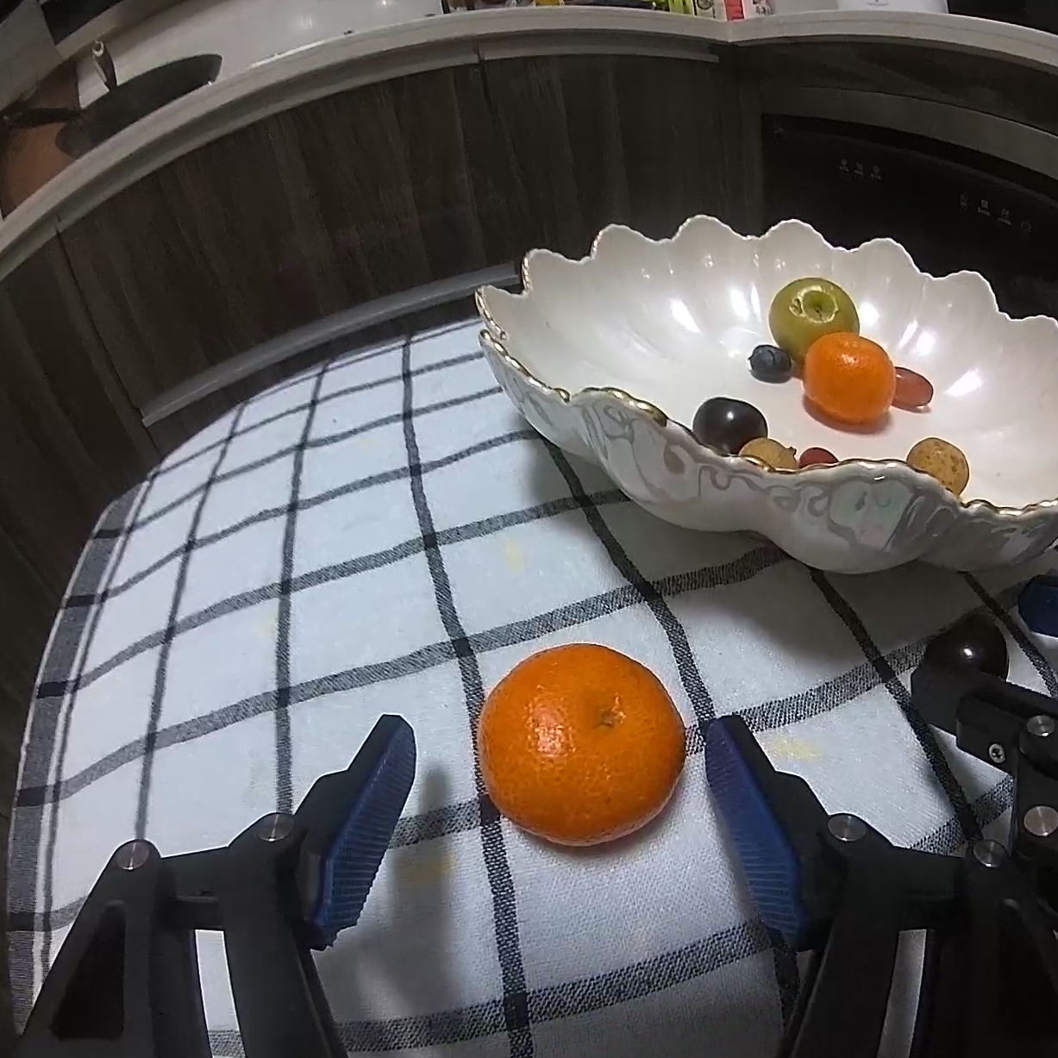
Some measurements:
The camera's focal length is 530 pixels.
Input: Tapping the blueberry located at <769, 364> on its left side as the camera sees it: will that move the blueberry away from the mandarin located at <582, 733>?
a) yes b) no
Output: a
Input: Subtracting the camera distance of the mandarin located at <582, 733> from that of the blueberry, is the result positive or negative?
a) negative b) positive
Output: b
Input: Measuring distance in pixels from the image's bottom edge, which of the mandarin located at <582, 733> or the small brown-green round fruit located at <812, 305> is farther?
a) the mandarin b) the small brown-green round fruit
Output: b
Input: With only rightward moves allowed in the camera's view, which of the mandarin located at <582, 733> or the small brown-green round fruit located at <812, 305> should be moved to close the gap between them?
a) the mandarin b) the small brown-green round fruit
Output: a
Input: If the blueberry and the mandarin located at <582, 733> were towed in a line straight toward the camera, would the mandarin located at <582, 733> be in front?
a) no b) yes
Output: b
